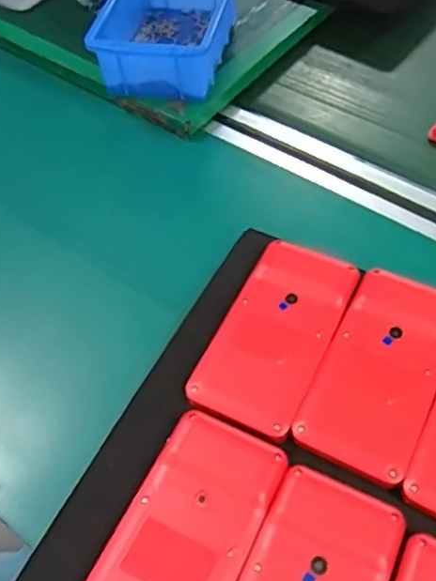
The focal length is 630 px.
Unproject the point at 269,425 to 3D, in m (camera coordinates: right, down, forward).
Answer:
(0.027, 0.071, 0.343)

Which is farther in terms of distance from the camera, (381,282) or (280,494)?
(381,282)

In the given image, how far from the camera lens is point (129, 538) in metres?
0.317

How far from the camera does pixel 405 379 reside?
0.349 m

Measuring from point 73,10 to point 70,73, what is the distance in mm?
113

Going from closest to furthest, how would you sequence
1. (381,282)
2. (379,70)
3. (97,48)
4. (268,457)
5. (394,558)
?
(394,558) < (268,457) < (381,282) < (97,48) < (379,70)

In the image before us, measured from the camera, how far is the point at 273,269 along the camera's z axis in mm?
396

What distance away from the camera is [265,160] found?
0.513m

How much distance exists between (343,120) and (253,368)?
0.258 m

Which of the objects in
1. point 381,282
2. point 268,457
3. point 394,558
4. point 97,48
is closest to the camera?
point 394,558

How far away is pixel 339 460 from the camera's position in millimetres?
332

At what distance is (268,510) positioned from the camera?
1.045ft

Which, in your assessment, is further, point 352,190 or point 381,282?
point 352,190

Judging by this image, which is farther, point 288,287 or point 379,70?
point 379,70

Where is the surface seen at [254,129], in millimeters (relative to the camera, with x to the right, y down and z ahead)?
(30, -134, 517)

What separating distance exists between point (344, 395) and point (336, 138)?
0.808 feet

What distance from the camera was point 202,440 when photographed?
33.8 centimetres

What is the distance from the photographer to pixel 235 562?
306 millimetres

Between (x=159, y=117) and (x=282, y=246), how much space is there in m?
0.175

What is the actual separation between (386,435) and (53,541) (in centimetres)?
17.8

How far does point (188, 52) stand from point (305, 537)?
1.127 ft

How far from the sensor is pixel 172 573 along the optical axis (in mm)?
306

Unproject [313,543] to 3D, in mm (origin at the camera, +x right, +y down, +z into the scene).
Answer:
(45, 118, 306)
